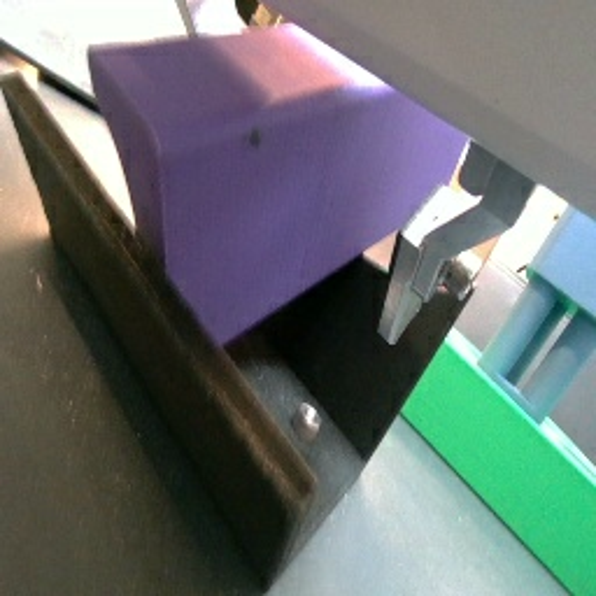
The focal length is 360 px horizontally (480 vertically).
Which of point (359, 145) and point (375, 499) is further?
point (375, 499)

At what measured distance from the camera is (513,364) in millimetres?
248

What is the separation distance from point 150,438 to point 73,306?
0.146 feet

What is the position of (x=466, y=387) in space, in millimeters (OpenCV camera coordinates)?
(115, 44, 236)

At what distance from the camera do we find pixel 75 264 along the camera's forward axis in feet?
0.384

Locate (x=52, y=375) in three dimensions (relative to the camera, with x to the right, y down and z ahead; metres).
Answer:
(-0.061, 0.015, 0.092)

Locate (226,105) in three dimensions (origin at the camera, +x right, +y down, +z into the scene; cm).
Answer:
(-1.5, -3.3, 8.3)

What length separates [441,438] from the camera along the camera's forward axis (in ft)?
0.796

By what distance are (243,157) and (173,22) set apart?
374 mm

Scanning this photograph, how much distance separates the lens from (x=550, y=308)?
0.781ft

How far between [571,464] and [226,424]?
244 mm

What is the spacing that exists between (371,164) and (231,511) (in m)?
0.091

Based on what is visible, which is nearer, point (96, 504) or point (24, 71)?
point (96, 504)

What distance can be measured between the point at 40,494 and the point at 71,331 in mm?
44

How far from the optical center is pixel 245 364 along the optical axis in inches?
5.63

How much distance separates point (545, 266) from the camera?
9.20 inches

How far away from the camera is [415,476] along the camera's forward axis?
0.641 ft

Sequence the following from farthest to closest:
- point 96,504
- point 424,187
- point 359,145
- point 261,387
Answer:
point 424,187 → point 261,387 → point 359,145 → point 96,504

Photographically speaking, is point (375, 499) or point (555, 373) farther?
point (555, 373)

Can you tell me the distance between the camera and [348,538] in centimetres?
12.2

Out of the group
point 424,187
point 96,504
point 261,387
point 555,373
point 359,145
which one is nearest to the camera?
point 96,504

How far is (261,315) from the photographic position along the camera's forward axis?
0.408ft
